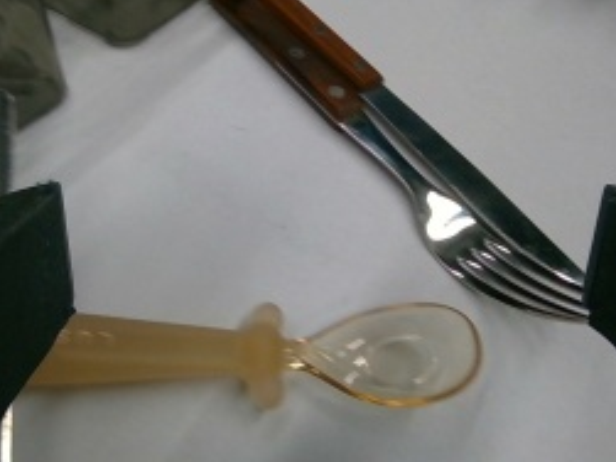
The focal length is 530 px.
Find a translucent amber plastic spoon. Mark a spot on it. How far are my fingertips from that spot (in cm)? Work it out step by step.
Where the fingertips would meet: at (325, 202), depth ≈ 11.4 cm
Translucent amber plastic spoon: at (396, 357), depth ≈ 14.9 cm
Forward = object depth - fingertip depth = 14.9 - 11.4 = 3.5 cm
Right of the fingertips ≈ 2.3 cm
Down from the fingertips ≈ 4.6 cm
Total distance = sqrt(forward^2 + right^2 + down^2) = sqrt(3.5^2 + 2.3^2 + 4.6^2) = 6.2 cm
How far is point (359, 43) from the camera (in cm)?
24.3
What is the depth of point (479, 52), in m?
0.247
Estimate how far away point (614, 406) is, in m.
0.147
